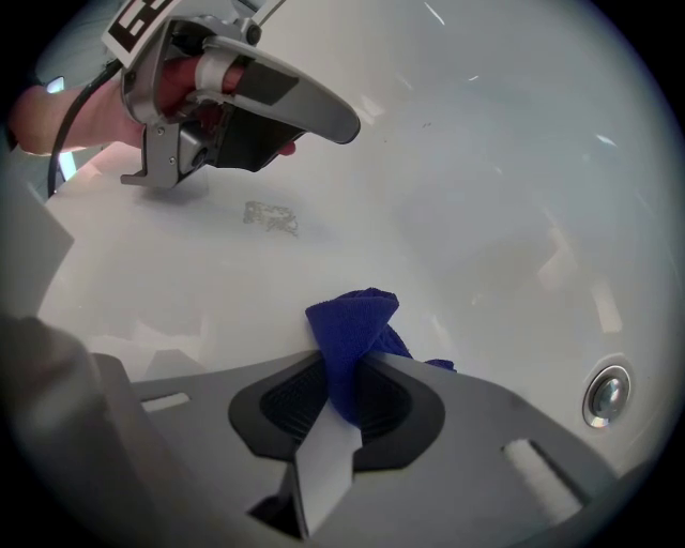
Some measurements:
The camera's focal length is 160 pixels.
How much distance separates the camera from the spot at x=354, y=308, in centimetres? 10.2 cm
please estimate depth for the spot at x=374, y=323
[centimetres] 10.0 cm
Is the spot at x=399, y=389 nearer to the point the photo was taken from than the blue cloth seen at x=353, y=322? yes
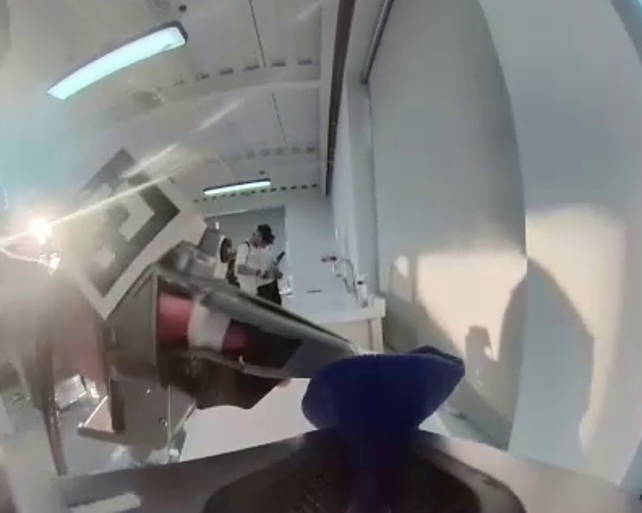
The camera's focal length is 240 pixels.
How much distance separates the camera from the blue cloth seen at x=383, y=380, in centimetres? 8.5 cm
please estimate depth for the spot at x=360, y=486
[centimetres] 7.6 cm
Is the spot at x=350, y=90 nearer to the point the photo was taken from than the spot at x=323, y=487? no
